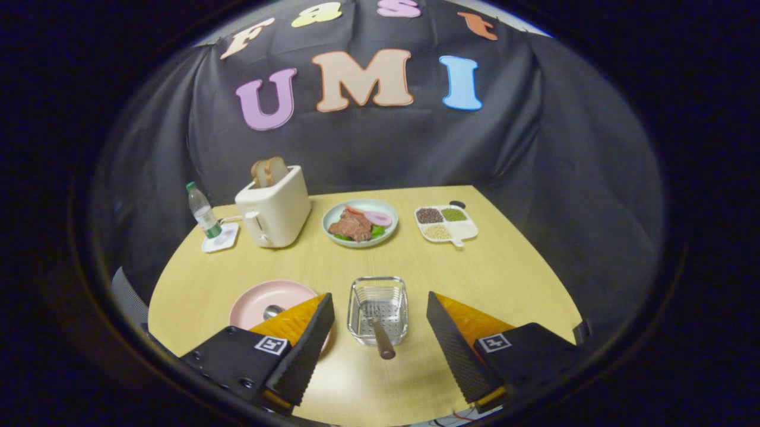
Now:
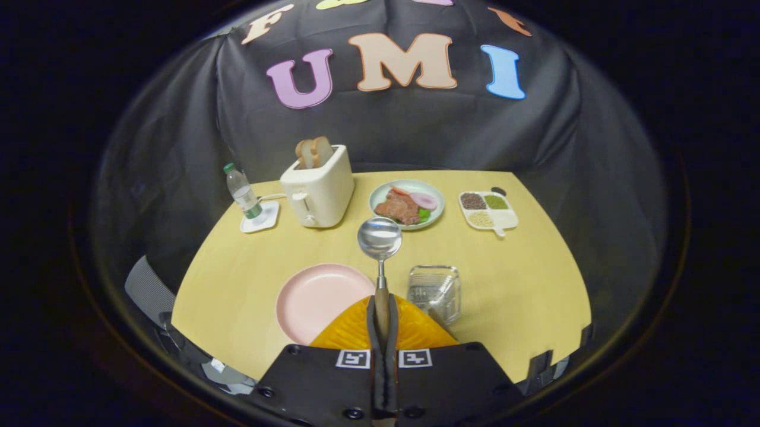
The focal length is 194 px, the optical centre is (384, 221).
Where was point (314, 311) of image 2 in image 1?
hidden
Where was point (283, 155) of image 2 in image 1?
[245, 177]
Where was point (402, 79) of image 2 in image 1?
[360, 98]
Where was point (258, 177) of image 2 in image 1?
[222, 199]
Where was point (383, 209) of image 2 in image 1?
[336, 228]
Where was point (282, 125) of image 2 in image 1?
[246, 147]
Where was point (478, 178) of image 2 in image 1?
[436, 193]
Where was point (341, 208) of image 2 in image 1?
[295, 228]
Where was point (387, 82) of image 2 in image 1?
[345, 101]
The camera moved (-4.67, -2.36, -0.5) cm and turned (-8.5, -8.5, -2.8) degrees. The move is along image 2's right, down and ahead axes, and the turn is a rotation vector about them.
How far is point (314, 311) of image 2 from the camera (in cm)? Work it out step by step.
Same point in image 1: hidden, so can't triangulate
Depth by eye ≈ 31.5 cm
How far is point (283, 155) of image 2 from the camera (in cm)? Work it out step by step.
Same point in image 1: (245, 177)
Lens distortion: too large to triangulate
Depth by eye ≈ 72.6 cm
